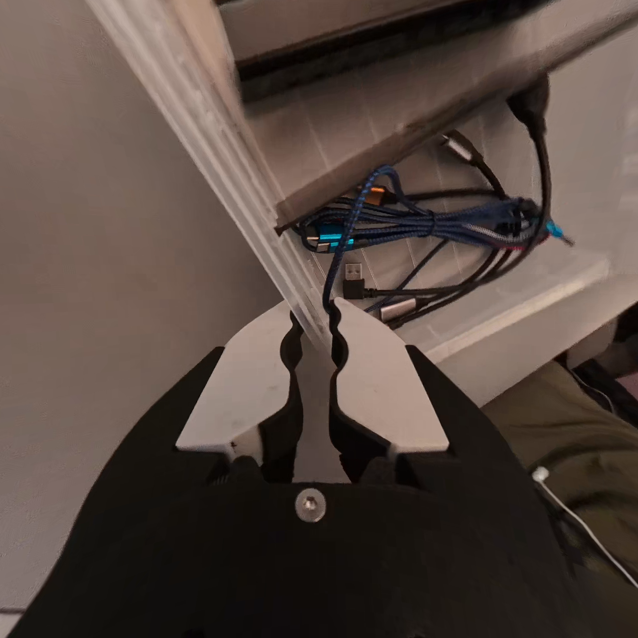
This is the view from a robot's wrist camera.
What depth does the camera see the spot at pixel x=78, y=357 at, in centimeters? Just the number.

19.9

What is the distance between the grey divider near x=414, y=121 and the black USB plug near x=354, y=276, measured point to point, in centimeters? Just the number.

10.1

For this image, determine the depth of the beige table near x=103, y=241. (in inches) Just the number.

6.6

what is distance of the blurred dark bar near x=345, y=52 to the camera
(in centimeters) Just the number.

12.5

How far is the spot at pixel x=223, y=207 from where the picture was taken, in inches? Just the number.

6.7

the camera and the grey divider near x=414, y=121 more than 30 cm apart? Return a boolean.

false

